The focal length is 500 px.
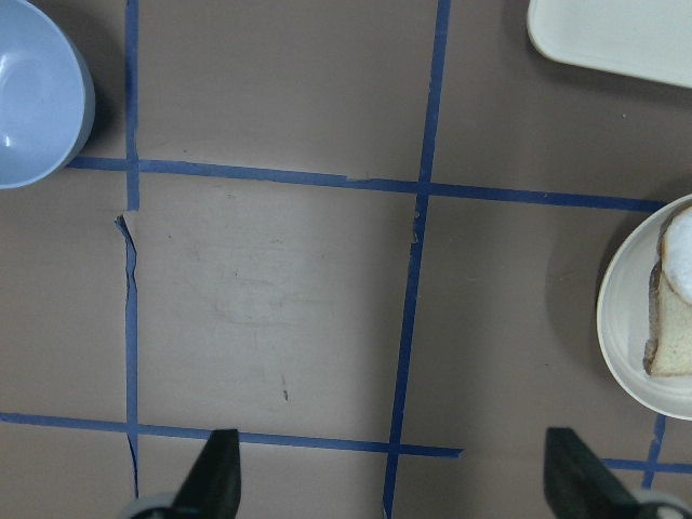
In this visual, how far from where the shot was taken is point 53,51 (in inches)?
15.04

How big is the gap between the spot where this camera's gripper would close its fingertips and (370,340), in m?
0.281

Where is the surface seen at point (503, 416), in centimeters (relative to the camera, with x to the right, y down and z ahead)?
(14.0, 14.1, 45.5)

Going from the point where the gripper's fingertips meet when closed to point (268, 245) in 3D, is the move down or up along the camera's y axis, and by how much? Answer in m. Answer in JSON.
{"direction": "up", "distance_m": 0.071}

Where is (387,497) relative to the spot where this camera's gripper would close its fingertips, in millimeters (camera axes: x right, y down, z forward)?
(24, 165, 311)

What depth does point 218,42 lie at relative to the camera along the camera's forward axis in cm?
39.2

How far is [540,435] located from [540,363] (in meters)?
0.070

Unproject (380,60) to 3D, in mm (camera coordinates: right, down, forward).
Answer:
(25, -159, 395)

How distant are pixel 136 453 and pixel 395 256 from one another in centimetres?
29.9

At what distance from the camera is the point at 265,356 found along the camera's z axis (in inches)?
17.45

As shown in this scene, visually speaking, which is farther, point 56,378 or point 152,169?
point 56,378

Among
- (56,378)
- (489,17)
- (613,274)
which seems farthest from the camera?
(56,378)

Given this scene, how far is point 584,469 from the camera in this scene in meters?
0.121

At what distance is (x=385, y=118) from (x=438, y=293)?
0.153m

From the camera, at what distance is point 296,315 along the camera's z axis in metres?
0.436

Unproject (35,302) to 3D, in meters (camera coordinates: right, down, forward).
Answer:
(-0.272, 0.035, 0.433)

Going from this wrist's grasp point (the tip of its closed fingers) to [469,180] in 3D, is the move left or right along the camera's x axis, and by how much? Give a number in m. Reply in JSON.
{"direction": "right", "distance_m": 0.087}

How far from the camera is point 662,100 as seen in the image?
1.315ft

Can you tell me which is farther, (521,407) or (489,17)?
(521,407)

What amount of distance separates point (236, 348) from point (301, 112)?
209mm

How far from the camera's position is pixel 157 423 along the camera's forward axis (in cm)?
45.6

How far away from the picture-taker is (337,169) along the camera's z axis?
411 millimetres

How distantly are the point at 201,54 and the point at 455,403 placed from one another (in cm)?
36.5

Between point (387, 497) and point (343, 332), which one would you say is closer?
point (343, 332)

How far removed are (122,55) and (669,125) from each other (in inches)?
17.38

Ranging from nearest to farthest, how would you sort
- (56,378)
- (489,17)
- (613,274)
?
(489,17), (613,274), (56,378)

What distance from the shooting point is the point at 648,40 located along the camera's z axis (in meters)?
0.390
